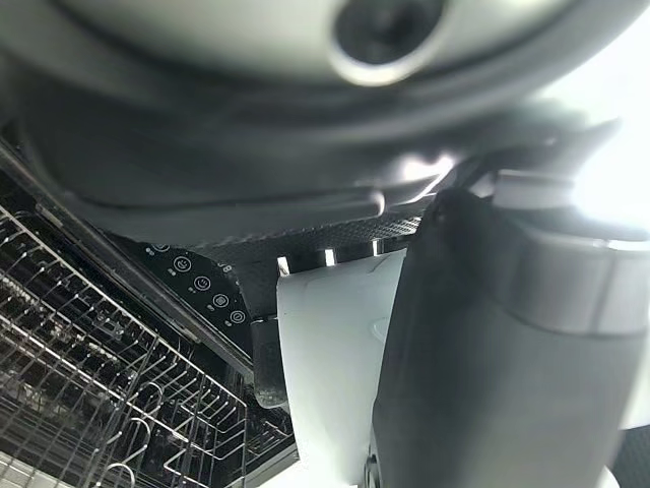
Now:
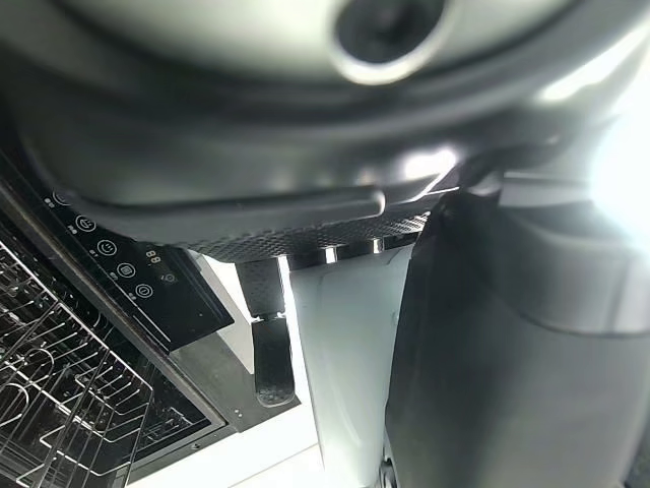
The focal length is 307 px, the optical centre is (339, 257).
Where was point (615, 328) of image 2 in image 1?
moved
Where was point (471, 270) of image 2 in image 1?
on the gripper
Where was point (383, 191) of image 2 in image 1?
on the gripper
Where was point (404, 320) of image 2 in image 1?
on the gripper
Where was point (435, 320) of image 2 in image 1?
on the gripper
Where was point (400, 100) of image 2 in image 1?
on the gripper
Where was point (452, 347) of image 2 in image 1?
on the gripper
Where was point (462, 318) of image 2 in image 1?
on the gripper
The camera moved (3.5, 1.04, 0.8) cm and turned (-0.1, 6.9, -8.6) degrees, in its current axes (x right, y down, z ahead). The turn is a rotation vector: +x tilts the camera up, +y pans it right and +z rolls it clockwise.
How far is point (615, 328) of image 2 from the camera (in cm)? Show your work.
Same point in image 1: it moved, so can't triangulate
Depth by eye ≈ 4.9 cm
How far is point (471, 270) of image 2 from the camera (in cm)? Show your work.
Same point in image 1: it moves with the camera, so can't triangulate
Depth by eye ≈ 6.7 cm
